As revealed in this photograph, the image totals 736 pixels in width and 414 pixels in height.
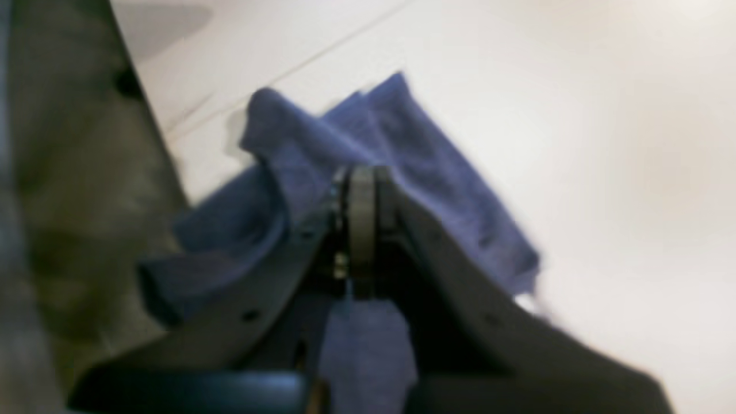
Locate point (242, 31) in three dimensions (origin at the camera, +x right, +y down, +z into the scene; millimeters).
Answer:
(-107, -150, 268)

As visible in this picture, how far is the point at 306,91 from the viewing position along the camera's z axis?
0.836 ft

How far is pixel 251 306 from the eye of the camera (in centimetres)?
6.0

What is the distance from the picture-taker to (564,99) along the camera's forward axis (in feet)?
0.73

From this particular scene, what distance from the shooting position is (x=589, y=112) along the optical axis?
22.1 cm

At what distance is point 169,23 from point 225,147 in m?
0.13

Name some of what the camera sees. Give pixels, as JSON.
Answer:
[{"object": "t-shirt", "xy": [437, 173]}]

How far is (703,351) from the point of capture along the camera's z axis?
0.20 m

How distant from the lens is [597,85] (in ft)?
0.72

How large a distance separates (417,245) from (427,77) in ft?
0.65

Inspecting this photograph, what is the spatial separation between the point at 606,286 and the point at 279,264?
0.23 metres

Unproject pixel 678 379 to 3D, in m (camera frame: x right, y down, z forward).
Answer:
(0.204, 0.113, 0.203)

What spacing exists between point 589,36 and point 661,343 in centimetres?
21.7

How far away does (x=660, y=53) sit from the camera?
0.706 ft

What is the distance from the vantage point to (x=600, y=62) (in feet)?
0.73
